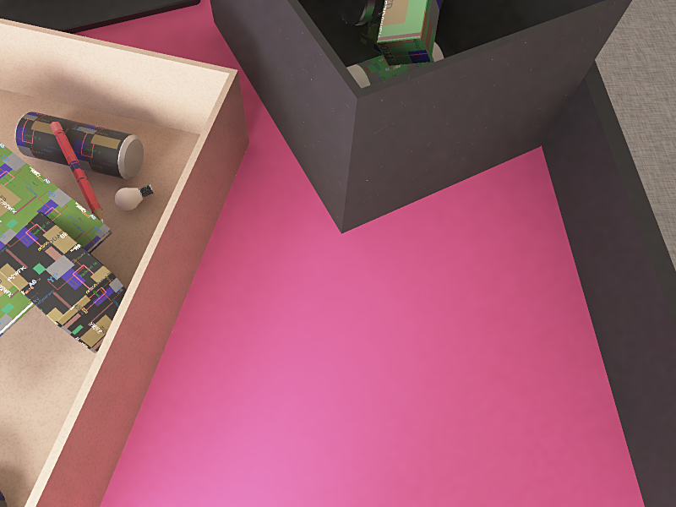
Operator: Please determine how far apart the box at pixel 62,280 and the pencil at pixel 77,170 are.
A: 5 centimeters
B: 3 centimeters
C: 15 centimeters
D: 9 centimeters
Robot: C
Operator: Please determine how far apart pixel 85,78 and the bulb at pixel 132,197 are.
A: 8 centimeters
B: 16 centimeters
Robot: B
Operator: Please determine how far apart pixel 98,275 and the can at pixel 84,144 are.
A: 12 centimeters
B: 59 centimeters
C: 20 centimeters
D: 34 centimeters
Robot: C
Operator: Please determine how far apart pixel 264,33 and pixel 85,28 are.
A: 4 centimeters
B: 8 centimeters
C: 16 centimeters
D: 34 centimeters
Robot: D
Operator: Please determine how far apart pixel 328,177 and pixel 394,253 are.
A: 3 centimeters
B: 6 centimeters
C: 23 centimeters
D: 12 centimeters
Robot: D
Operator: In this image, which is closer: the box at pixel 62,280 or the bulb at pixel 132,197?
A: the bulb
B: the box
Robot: B
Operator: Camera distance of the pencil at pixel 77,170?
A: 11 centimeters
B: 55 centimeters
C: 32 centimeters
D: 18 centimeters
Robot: B
